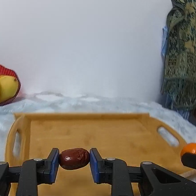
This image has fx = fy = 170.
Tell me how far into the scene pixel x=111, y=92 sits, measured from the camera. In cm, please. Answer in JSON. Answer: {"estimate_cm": 80.9}
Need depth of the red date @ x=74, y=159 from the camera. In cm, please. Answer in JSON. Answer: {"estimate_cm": 13.2}
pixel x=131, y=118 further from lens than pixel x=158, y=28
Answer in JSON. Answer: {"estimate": false}
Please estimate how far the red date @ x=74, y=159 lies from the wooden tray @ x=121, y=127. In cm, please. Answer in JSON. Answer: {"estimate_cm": 29.9}
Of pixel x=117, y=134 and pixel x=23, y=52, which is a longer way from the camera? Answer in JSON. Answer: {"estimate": "pixel x=23, y=52"}
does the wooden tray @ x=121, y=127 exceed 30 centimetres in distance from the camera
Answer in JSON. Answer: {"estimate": true}
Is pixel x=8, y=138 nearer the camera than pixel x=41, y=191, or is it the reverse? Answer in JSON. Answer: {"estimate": "pixel x=41, y=191"}
